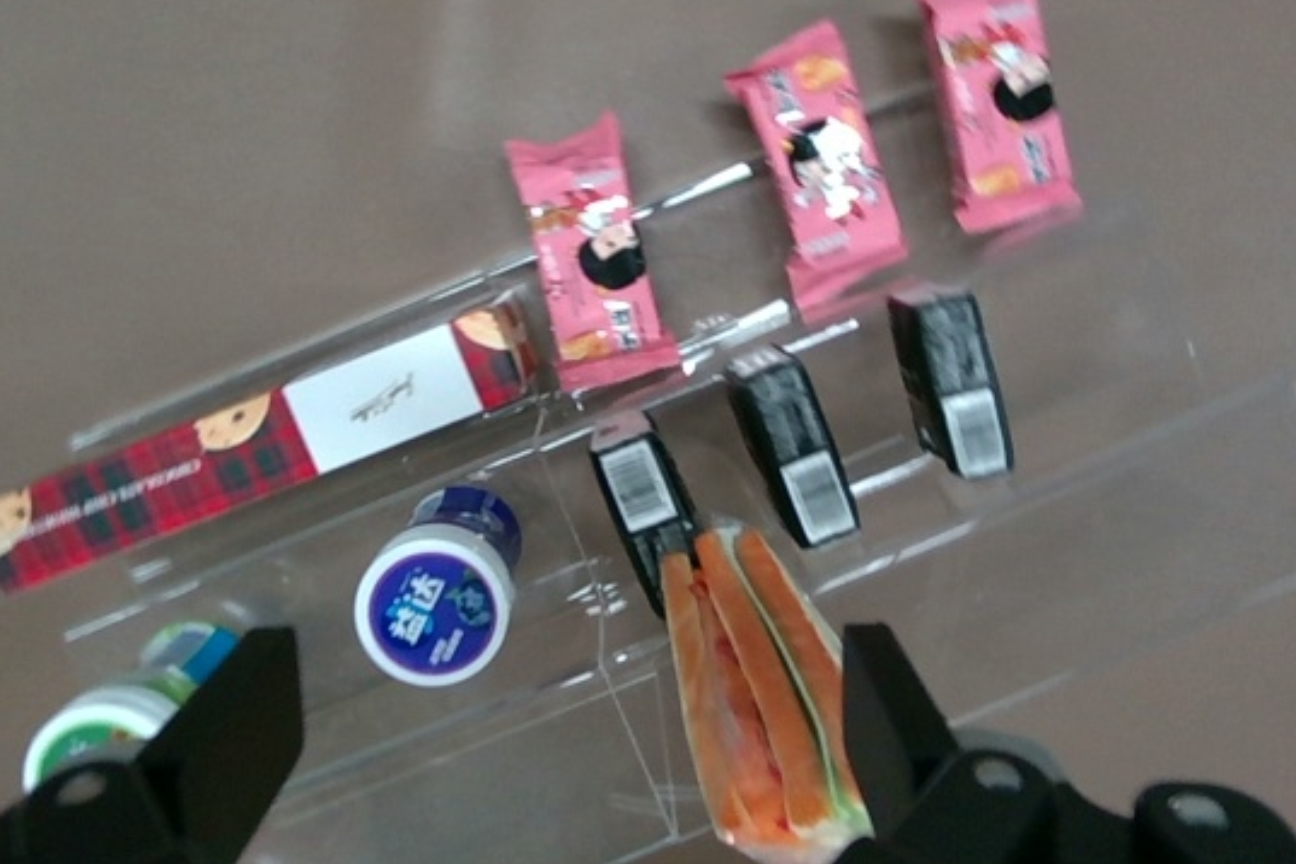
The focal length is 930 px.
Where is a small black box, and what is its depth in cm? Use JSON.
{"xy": [935, 324], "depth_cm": 35.4}
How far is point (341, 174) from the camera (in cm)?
48.6
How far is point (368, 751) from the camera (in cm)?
50.0
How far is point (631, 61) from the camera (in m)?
0.49
